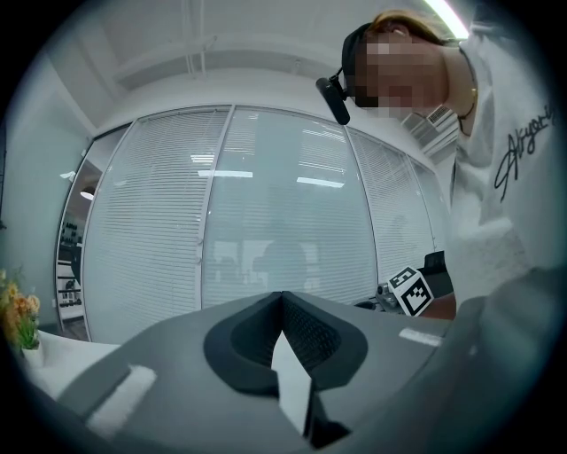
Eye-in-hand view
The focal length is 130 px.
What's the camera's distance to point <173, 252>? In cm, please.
Maybe 58.5cm.

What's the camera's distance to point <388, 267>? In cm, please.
Maybe 82.8cm.

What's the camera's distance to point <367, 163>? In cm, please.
Maybe 105.0cm.

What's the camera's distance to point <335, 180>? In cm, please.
Maybe 90.2cm.

